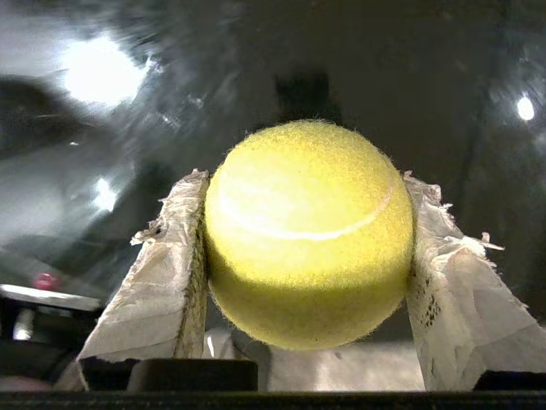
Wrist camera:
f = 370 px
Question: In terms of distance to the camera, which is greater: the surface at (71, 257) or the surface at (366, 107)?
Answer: surface at (71, 257)

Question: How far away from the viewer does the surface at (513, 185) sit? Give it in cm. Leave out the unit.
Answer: 21.0

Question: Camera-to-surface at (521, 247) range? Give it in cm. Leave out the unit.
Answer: 21.5

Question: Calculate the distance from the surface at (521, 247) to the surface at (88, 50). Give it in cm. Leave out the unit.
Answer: 27.8

